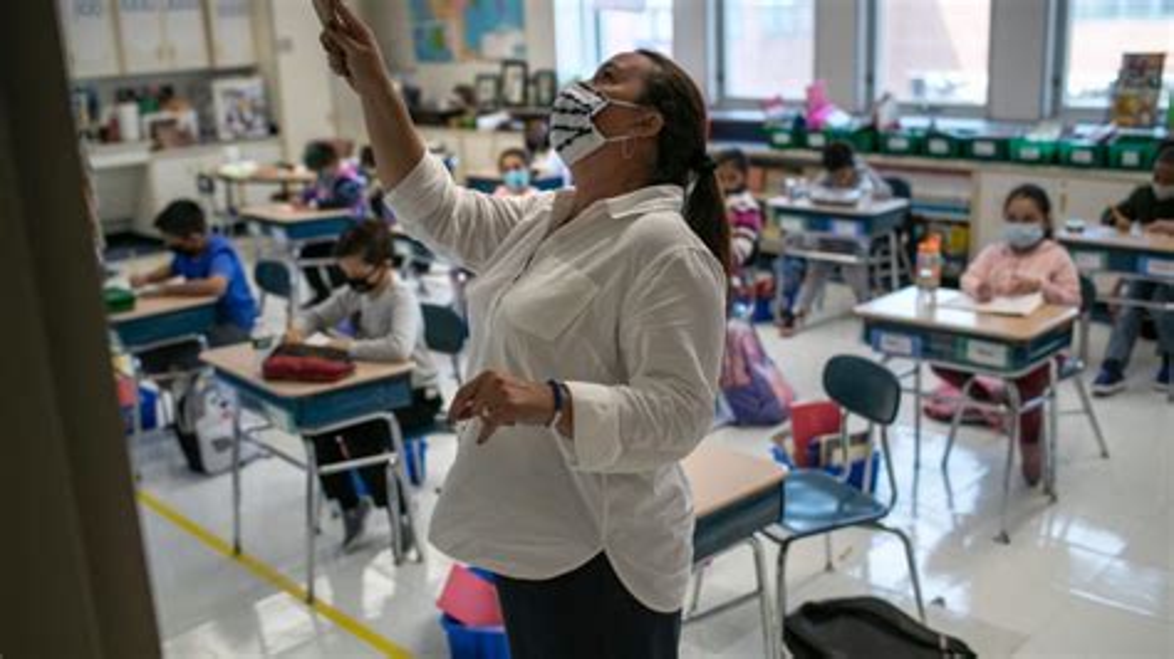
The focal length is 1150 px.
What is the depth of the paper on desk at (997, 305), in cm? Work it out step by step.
Opposite edges: (939, 304), (1044, 302)
True size ≈ 40.6 cm
Apparent size = √((1044 - 939)² + (304 - 302)²) = 105 px
Distance from the camera = focal length · true size / apparent size = 1150 · 40.6 / 105 = 444.7 cm
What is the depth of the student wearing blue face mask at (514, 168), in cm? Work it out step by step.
Opposite edges: (514, 147), (514, 194)
True size ≈ 31.0 cm
Apparent size = 194 - 147 = 47 px
Distance from the camera = focal length · true size / apparent size = 1150 · 31.0 / 47 = 758.5 cm
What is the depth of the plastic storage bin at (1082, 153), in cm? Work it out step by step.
Opposite edges: (1059, 152), (1104, 153)
True size ≈ 26.7 cm
Apparent size = √((1104 - 1059)² + (153 - 152)²) = 45 px
Distance from the camera = focal length · true size / apparent size = 1150 · 26.7 / 45 = 682.3 cm
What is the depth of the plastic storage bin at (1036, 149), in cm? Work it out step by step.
Opposite edges: (1009, 148), (1057, 153)
True size ≈ 29.2 cm
Apparent size = √((1057 - 1009)² + (153 - 148)²) = 48 px
Distance from the camera = focal length · true size / apparent size = 1150 · 29.2 / 48 = 699.6 cm
